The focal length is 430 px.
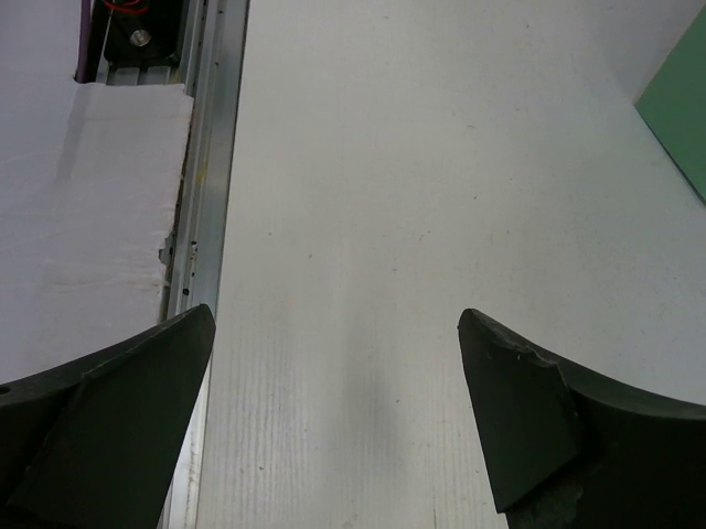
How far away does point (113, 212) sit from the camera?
0.355 metres

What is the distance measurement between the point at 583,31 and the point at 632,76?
0.063 metres

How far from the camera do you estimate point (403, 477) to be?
0.285m

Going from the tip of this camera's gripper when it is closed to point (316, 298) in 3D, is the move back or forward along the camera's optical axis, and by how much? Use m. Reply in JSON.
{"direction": "forward", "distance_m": 0.177}

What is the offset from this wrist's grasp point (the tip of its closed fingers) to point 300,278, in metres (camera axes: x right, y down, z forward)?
(-0.034, -0.011, 0.182)

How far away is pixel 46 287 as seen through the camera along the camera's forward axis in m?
0.338

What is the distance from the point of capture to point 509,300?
1.048 feet

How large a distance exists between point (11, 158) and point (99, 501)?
0.421 metres

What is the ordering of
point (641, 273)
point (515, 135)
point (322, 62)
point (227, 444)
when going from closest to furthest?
point (227, 444) → point (641, 273) → point (515, 135) → point (322, 62)

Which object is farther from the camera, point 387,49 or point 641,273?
point 387,49

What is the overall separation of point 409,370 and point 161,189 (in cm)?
24.9

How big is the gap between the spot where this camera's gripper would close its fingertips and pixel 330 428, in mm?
174

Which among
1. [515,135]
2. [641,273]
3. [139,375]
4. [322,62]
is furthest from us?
[322,62]

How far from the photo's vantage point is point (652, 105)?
13.68 inches

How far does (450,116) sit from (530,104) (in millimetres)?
70

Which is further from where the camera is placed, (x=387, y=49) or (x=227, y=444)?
(x=387, y=49)

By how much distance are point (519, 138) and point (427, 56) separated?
0.115 metres

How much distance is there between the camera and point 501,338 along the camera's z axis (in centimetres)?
11.4

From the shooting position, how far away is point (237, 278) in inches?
13.14

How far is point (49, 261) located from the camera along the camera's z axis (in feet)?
1.131

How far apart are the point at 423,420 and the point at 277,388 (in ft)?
0.341

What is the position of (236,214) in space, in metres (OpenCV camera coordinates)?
(-0.095, -0.046, 0.351)

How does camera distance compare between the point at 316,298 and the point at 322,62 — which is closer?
the point at 316,298

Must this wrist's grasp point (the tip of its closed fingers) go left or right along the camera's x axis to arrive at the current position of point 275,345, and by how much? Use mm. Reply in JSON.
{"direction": "left", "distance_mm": 51}

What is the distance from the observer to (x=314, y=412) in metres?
0.300

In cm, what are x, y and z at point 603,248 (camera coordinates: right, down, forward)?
(19.2, -1.7, 32.8)

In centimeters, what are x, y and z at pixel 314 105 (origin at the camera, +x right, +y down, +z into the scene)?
(-3.4, -14.7, 38.1)
